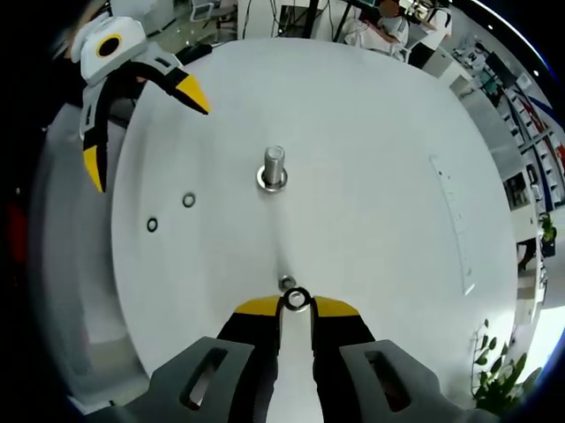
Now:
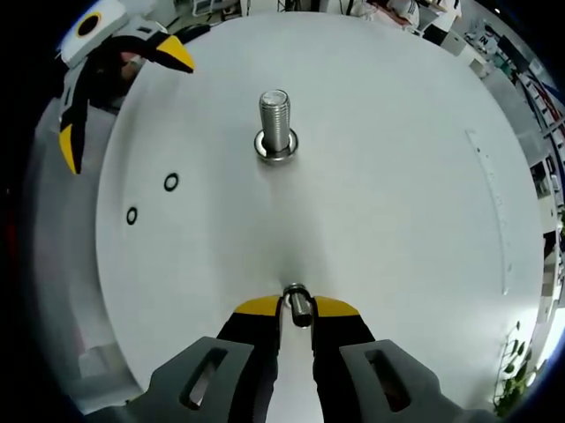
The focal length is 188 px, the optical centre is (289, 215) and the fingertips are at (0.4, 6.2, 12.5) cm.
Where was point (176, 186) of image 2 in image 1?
[193, 203]
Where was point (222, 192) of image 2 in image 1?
[230, 211]
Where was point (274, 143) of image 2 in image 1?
[270, 178]
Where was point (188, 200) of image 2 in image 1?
[203, 216]
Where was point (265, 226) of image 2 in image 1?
[264, 238]
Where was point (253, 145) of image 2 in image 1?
[254, 177]
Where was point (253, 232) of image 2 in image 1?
[256, 243]
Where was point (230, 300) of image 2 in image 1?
[232, 301]
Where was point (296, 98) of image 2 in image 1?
[286, 134]
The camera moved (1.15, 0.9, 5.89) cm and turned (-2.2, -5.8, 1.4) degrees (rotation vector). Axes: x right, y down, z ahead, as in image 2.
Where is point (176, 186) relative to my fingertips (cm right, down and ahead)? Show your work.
In image 1: (193, 203)
Lens distortion: too large to triangulate
Estimated depth: about 15.2 cm
Right of the camera: about -10.6 cm
Down from the camera: about -2.8 cm
From the fingertips = (right, down, depth) - fingertips = (-10.6, -2.8, 15.2) - (0.4, 6.2, 12.5) = (-11.0, -9.0, 2.7) cm
Would closing now pinch that exact spot? no
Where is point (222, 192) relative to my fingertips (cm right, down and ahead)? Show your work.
In image 1: (230, 211)
Lens distortion: small
Without the rotation = (230, 211) rotated by (2.2, 5.8, -1.4) degrees = (250, 205)
Parallax in x = 250 - 222 = 28 px
Pixels from centre = 250 - 289 = -39 px
Depth = (focal length * move right - pixels from centre * move ahead) / parallax = (188 * 1.15 - (-39) * 5.89) / 28 = (216.2 - (-229.71)) / 28 = 445.91 / 28 = 15.9 cm
Right of the camera: about -6.0 cm
Down from the camera: about -2.0 cm
From the fingertips = (right, down, depth) - fingertips = (-6.0, -2.0, 15.9) - (0.4, 6.2, 12.5) = (-6.4, -8.2, 3.4) cm
Would closing now pinch that exact spot? no
